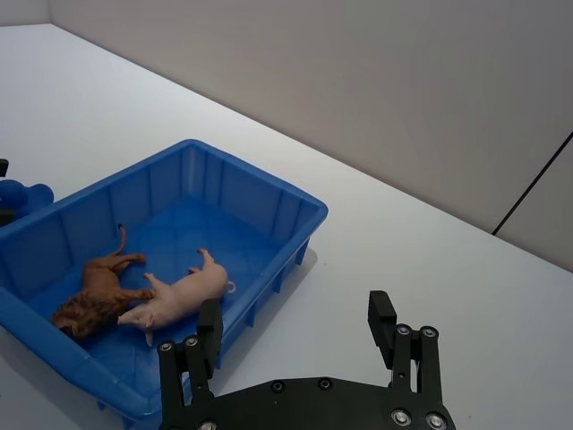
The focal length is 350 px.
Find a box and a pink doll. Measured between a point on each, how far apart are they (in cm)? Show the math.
Box: pixel (260, 184), depth ≈ 36.8 cm
Pink doll: pixel (183, 298), depth ≈ 28.8 cm
Difference across the image ≈ 11.6 cm
Depth difference = 36.8 - 28.8 = 8.0 cm
Total distance = √(difference across the image² + depth difference²) = √(11.6² + 8.0²) = 14.1 cm
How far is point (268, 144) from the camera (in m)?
0.562
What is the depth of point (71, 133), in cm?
48.2
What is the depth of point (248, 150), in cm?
53.7
